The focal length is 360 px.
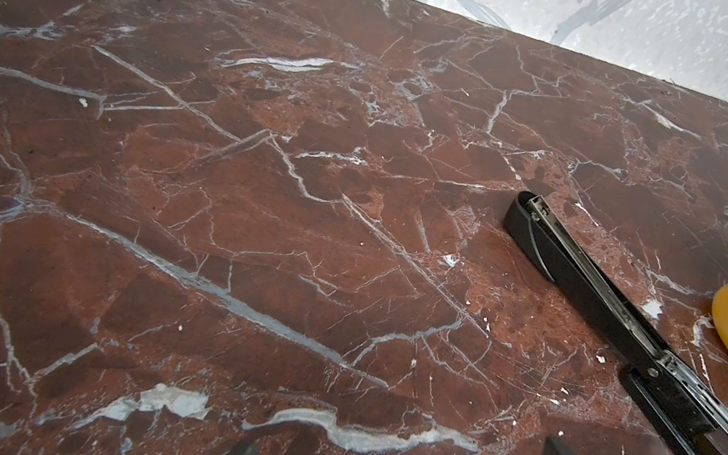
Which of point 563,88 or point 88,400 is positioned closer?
point 88,400

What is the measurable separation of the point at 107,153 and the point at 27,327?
0.11 m

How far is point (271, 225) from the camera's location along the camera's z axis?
25.4 cm

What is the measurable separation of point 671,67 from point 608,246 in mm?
426

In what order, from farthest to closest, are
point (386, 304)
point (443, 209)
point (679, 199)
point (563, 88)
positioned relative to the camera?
point (563, 88) → point (679, 199) → point (443, 209) → point (386, 304)

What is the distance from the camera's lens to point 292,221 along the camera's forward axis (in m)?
0.26

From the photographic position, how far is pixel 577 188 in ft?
1.09

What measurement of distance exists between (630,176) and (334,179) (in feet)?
1.02

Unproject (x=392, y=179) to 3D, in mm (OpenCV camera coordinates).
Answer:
(25, -35, 297)

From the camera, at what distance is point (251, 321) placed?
0.705 ft

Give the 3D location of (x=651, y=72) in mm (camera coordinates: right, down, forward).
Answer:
(447, -225, 536)

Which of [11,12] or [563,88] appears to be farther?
[563,88]

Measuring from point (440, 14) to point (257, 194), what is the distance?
0.35 metres

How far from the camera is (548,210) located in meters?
0.27

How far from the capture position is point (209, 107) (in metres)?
0.30

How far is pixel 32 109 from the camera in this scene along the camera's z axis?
0.27 m

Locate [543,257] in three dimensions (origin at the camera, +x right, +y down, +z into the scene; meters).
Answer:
(0.137, 0.022, 0.263)

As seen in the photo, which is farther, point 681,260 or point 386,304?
point 681,260

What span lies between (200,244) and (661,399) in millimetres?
309

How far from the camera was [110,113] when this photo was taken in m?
0.28

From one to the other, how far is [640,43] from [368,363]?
0.60 metres

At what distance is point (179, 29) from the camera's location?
35.1cm

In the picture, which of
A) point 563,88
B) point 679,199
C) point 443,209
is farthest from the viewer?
point 563,88
